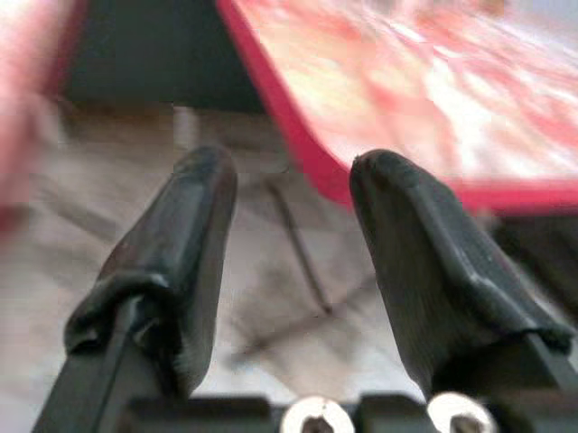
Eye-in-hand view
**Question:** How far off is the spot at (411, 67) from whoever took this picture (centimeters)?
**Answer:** Its depth is about 29.2 cm.

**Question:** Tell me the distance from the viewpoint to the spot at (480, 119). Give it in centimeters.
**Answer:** Maybe 25.8 cm.

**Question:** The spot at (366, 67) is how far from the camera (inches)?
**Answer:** It's roughly 10.6 in from the lens.

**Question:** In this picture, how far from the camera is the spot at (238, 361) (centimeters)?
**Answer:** Somewhere near 77.3 cm.

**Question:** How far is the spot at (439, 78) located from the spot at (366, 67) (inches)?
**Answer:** The distance is about 2.7 in.

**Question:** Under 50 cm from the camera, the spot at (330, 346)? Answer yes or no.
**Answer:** No

